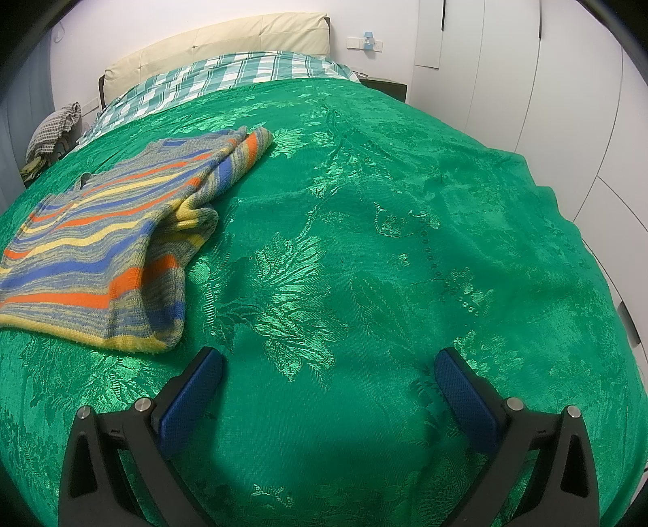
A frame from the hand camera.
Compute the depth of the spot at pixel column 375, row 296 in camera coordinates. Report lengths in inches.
~3.8 inches
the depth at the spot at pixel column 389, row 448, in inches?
~2.5 inches
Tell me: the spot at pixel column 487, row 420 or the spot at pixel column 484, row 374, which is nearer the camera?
the spot at pixel column 487, row 420
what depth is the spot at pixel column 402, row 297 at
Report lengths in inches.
~3.9 inches
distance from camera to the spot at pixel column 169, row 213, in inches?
~3.9 inches
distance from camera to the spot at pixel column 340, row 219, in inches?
~4.8 inches
